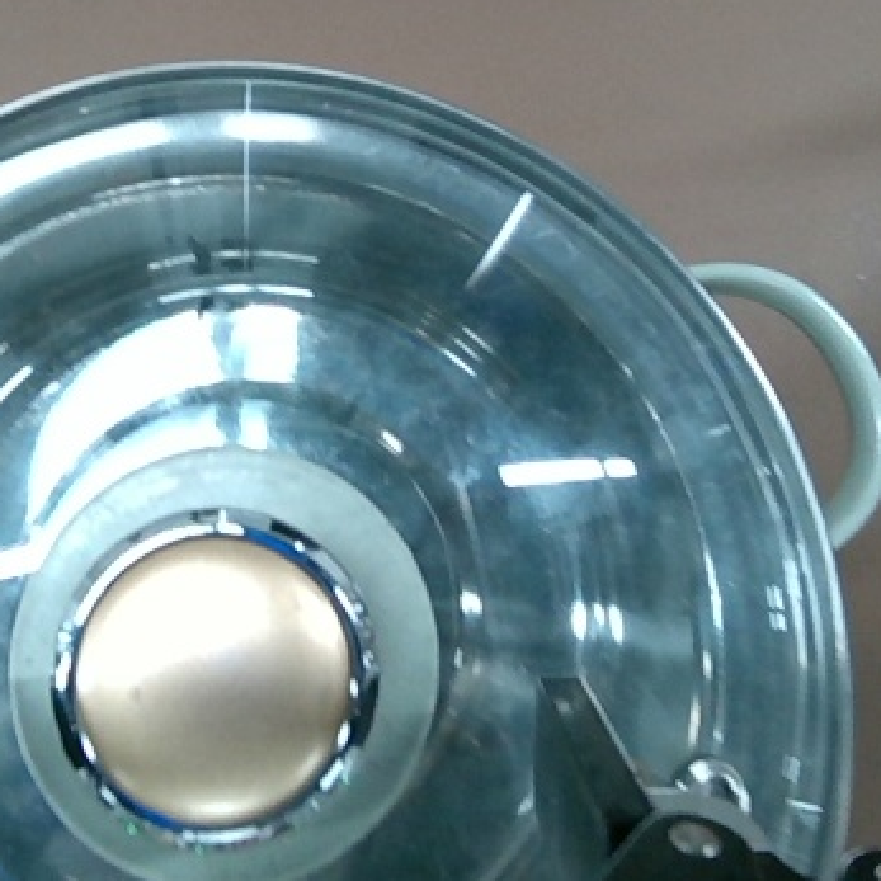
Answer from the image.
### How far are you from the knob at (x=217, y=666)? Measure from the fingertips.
The fingertips are 1.8 centimetres from the knob at (x=217, y=666).

